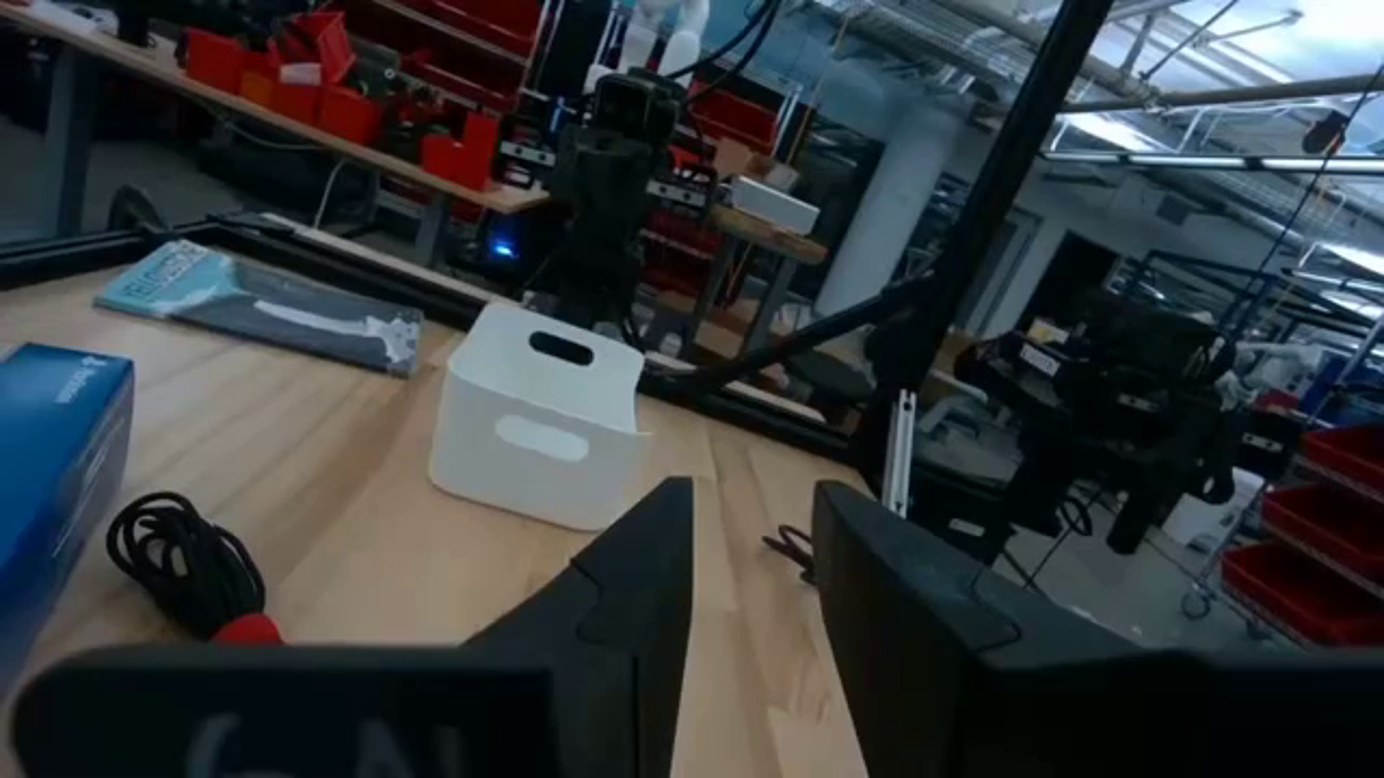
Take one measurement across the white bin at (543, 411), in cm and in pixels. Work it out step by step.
Actual span ≈ 13.3 cm
Opposite edges: (442, 387), (649, 448)
Apparent span = sqrt((649 - 442)^2 + (448 - 387)^2) = 216 px
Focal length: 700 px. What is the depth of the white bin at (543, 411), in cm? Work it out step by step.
Distance = focal length * actual span / apparent span = 700 * 13.3 / 216 = 43.1 cm
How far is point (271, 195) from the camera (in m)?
2.547
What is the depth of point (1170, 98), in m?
4.237
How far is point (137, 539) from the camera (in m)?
0.308
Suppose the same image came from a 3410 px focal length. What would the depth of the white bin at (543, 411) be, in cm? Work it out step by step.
Distance = focal length * actual span / apparent span = 3410 * 13.3 / 216 = 210.0 cm
